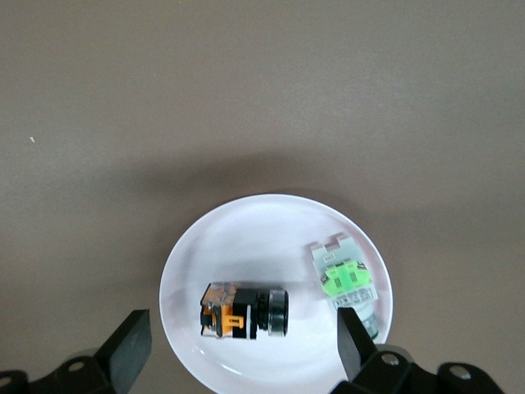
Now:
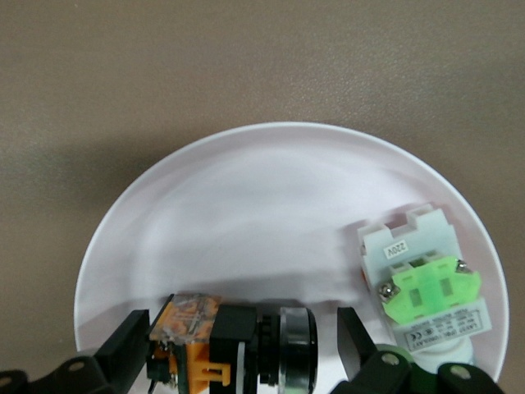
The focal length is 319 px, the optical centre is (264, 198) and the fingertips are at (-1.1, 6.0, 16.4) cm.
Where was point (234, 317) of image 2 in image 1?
[245, 294]
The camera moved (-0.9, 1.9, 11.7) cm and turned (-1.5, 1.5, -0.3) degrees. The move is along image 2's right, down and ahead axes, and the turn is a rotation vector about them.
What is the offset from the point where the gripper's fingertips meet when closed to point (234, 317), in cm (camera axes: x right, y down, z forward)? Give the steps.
Match in image 1: (245, 294)
Lens distortion: small
Corrected for the turn = (245, 294) rotated by (1.5, -1.5, 0.3) degrees = (236, 285)
Shift in y = 285 − 317 = -32 px
Pixels from centre = 285 − 198 = 87 px
Depth = (focal length × move down − pixels from centre × move ahead) / shift = (319 × 1.9 − 87 × 11.7) / (-32) = (606.1 − 1017.9) / (-32) = -411.8 / (-32) = 12.9 cm
Right of the camera = (x − centre x) × depth / focal length = (234 − 264) × 12.9 / 319 = -1.2 cm
Down from the camera = (y − centre y) × depth / focal length = (317 − 198) × 12.9 / 319 = 4.8 cm
From the fingertips = (right, down, depth) − fingertips = (-1.2, 4.8, 12.9) − (-1.1, 6.0, 16.4) = (-0.1, -1.2, -3.5) cm
Would closing now pinch that exact spot? maybe
